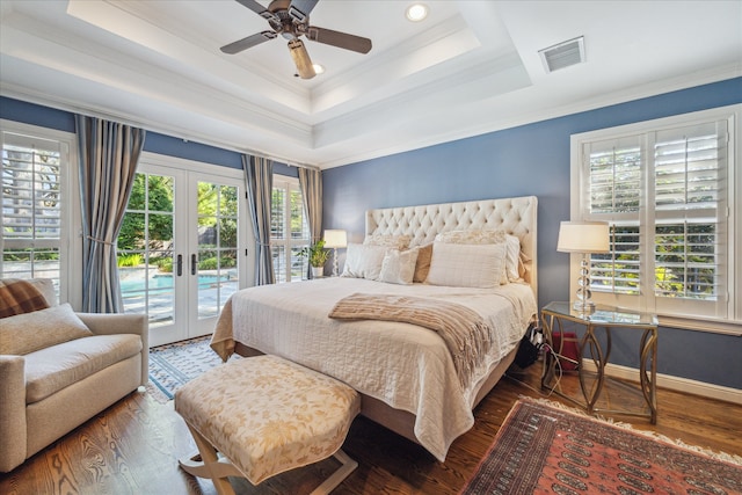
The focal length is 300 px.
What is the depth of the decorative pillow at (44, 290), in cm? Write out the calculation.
Endpoints: (33, 278), (56, 305)
Actual span ~ 28.3 cm
Apparent span = sqrt((56 - 33)**2 + (305 - 278)**2) = 35 px
Depth = focal length * actual span / apparent span = 300 * 28.3 / 35 = 242.6 cm
